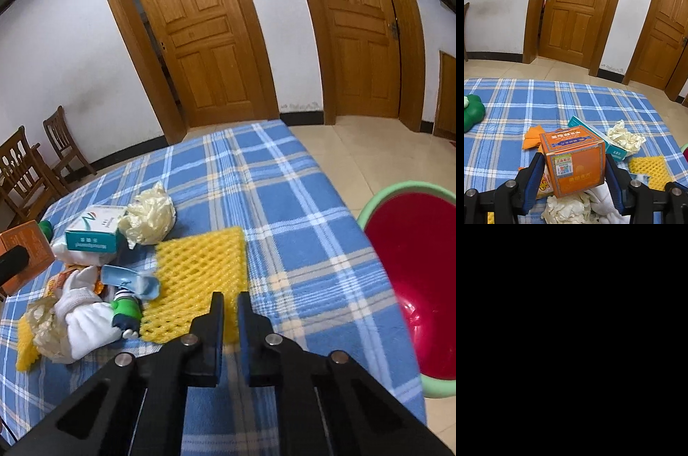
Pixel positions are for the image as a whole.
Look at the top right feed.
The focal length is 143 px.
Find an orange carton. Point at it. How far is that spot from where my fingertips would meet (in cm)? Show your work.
Where the fingertips would meet: pixel (574, 156), depth ≈ 13.1 cm
Orange carton: pixel (574, 161), depth ≈ 10.0 cm
Ahead = object depth - fingertip depth = 10.0 - 13.1 = -3.1 cm
Right of the fingertips ≈ 0.0 cm
Down from the fingertips ≈ -0.5 cm
Distance = √(ahead² + right² + down²) = √((-3.1)² + 0.0² + (-0.5)²) = 3.1 cm
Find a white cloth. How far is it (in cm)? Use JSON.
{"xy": [607, 210], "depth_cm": 12.9}
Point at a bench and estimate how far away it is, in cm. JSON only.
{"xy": [488, 152], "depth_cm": 18.9}
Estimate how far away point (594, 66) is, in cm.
169.9
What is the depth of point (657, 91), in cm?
195.7
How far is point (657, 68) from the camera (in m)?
1.820
